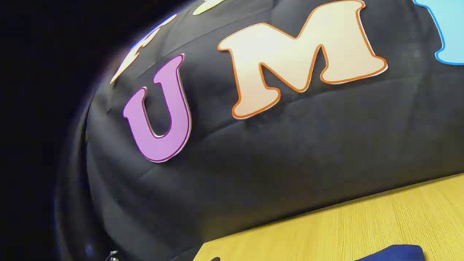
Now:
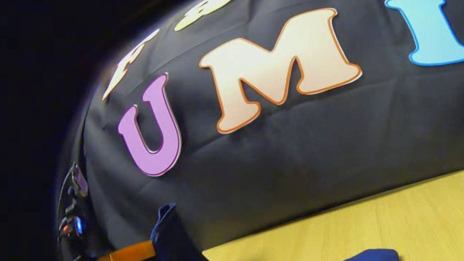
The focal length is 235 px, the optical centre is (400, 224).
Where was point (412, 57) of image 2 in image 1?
[438, 55]
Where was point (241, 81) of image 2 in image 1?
[261, 66]
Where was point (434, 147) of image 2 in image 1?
[453, 145]
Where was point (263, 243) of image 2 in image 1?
[270, 236]
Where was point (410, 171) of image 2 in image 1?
[428, 168]
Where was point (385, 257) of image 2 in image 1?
[412, 253]
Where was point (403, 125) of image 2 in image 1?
[425, 122]
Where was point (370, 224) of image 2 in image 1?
[388, 220]
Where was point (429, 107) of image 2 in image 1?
[451, 106]
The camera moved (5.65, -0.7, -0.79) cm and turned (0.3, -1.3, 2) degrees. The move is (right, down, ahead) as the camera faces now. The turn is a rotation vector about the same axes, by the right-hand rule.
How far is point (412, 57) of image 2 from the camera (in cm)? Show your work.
In image 1: (438, 55)
Lens distortion: too large to triangulate
Depth by eye ≈ 42.7 cm
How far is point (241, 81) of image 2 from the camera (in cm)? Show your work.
In image 1: (261, 66)
Lens distortion: too large to triangulate
Depth by eye ≈ 35.4 cm
